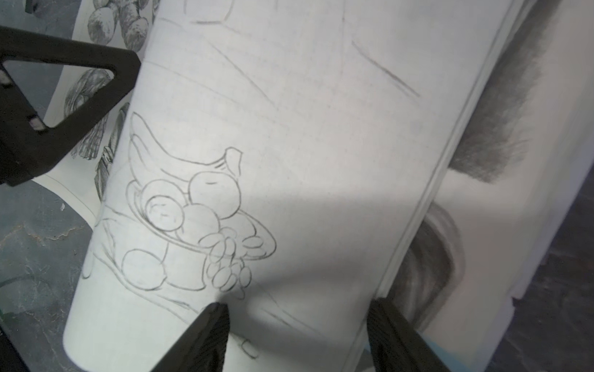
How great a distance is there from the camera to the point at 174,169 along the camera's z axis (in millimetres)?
89

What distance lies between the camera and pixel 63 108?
0.239m

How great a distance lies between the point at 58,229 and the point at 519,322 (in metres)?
0.344

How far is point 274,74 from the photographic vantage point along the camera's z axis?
82mm

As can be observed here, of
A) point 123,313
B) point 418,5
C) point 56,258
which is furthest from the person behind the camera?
point 56,258

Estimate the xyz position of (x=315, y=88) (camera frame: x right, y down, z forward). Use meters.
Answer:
(0.006, -0.031, 0.082)

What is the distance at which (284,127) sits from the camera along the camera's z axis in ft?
0.277

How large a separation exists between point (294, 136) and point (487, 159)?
0.233 ft

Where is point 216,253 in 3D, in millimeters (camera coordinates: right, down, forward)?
(-31, 24, 94)

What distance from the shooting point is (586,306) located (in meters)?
0.085

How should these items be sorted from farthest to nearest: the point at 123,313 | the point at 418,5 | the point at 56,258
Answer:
the point at 56,258 > the point at 123,313 > the point at 418,5

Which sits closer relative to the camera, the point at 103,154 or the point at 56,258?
the point at 103,154

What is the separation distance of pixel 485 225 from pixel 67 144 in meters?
0.200

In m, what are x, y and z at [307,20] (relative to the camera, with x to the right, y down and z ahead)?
(0.004, -0.051, 0.079)

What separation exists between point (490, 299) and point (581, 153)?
5.8 centimetres

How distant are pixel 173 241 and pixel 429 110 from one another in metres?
0.104

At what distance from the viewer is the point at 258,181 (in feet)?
0.290

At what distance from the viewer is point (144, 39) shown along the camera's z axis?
190 mm

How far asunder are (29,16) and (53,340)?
1.108 feet

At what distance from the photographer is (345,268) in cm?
9.5

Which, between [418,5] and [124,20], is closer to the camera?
[418,5]

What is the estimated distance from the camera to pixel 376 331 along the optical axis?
8.7 cm

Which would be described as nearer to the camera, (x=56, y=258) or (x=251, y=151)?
(x=251, y=151)
